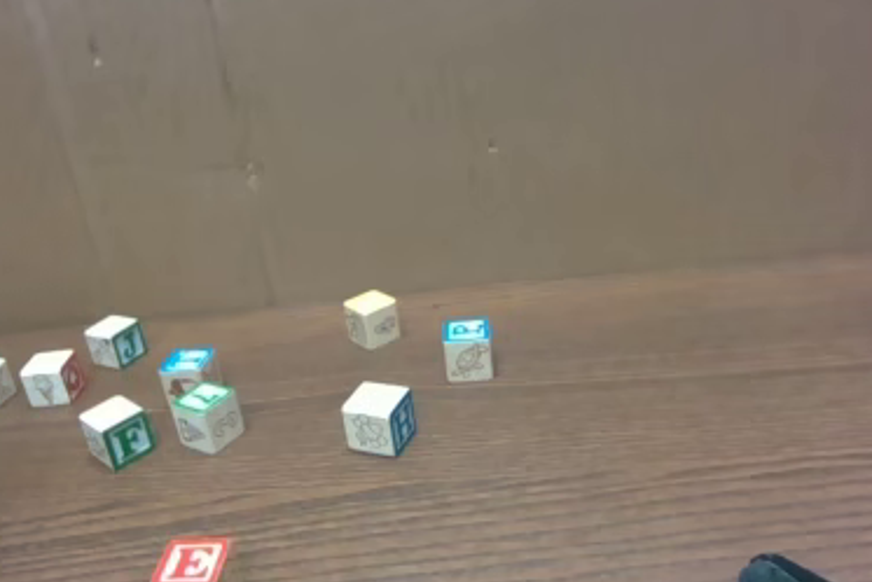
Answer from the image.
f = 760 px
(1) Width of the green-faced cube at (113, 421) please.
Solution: 3.9 cm
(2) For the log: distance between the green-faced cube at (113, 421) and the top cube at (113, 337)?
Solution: 13.0 cm
